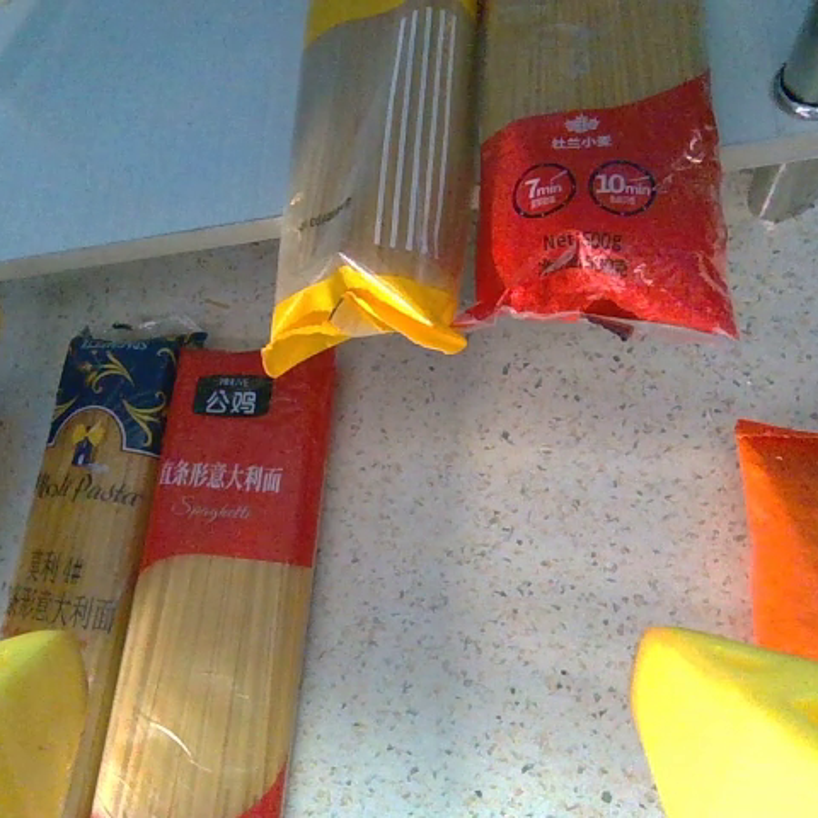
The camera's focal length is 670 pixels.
Relative to the gripper, the red box at [217, 597] is on the left.
In the left-right direction, the yellow box at [370, 186] is displaced from the claw by 0.6 centimetres right.
The TCP, moving up or down in the tool frame to center on the yellow box at [370, 186], needs to go 4.0 centimetres up.
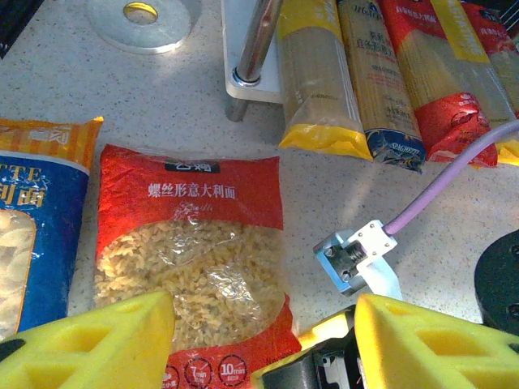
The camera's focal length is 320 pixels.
Relative to the gripper, the bag at [190, 259] is on the left.
